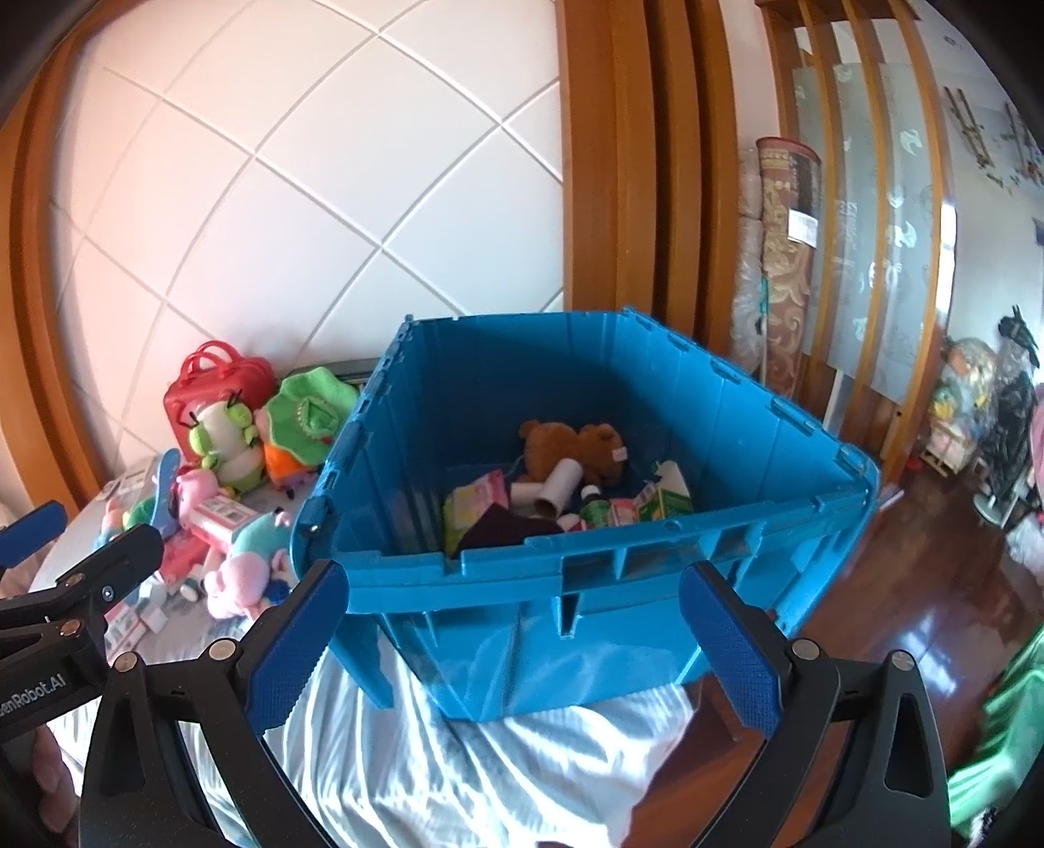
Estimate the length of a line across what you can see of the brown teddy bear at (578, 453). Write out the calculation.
Actual size ≈ 17.3 cm
Opposite edges: (524, 451), (626, 456)
Size in the image = √((626 - 524)² + (456 - 451)²) = 102 px
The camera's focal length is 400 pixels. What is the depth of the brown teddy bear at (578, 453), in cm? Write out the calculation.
Distance from the camera = focal length × actual size / size in the image = 400 × 17.3 / 102 = 67.8 cm
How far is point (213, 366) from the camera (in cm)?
73.2
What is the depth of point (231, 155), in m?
0.57
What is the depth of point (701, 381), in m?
0.45
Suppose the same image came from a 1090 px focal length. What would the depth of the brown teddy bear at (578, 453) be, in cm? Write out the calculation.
Distance from the camera = focal length × actual size / size in the image = 1090 × 17.3 / 102 = 184.9 cm
